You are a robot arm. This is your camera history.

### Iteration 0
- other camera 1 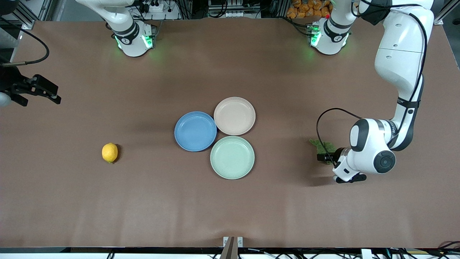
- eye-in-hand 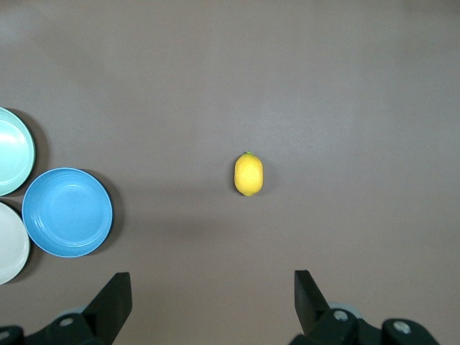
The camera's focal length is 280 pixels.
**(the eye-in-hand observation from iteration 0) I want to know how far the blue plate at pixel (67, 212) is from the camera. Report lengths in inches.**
Approx. 24.4 in.


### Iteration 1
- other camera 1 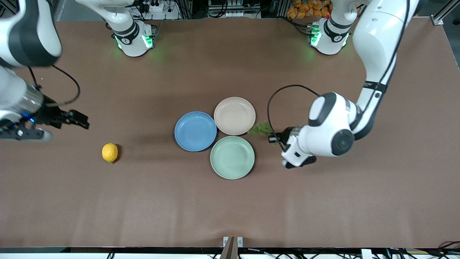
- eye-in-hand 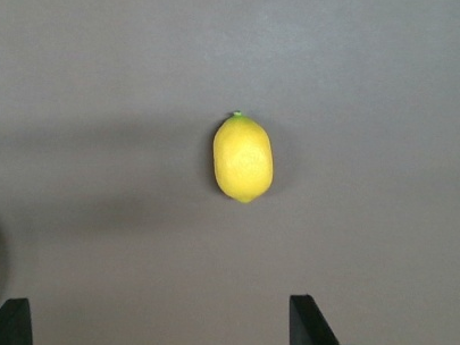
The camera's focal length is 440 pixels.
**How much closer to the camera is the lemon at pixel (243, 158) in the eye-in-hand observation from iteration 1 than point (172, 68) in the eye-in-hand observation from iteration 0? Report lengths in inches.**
6.7 in.

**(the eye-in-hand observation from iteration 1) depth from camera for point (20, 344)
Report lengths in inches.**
Approx. 5.5 in.

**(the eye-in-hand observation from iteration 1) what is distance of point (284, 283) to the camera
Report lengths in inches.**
Approx. 20.8 in.

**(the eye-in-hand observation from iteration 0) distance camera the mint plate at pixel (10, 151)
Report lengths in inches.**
Approx. 23.9 in.

